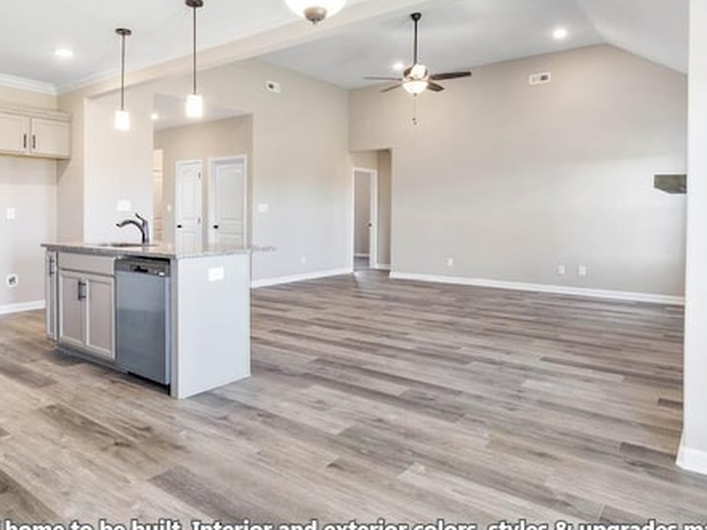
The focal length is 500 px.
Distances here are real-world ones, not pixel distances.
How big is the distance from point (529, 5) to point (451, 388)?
4244 mm

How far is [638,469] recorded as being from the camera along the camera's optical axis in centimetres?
252

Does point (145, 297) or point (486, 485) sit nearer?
point (486, 485)

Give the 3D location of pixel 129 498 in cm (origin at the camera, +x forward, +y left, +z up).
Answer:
(203, 92, -95)

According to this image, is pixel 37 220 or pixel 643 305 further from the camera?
pixel 643 305

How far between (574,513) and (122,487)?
1830 millimetres

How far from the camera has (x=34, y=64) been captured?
16.0 feet

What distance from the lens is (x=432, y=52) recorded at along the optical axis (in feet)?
22.8

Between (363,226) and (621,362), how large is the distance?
851 centimetres

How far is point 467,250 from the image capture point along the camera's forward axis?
8.28 metres

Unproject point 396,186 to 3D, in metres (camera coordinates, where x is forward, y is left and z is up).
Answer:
(8.86, -0.73, 1.40)

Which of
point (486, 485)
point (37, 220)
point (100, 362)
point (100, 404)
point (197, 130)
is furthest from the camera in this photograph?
point (197, 130)

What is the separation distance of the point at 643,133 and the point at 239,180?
18.4 ft

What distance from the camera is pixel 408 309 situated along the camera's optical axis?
613 centimetres

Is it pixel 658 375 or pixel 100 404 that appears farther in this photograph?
pixel 658 375

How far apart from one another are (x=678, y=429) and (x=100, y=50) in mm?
5371

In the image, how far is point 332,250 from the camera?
923 centimetres

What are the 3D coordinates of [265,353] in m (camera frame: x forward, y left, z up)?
(4.18, 0.75, -0.73)

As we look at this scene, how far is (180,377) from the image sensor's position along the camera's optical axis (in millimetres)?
3102

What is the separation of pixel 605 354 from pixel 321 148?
5.78 metres

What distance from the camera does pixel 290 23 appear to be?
12.2 ft

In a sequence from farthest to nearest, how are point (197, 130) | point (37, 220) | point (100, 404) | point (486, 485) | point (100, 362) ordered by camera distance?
point (197, 130) → point (37, 220) → point (100, 362) → point (100, 404) → point (486, 485)

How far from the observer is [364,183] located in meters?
12.0
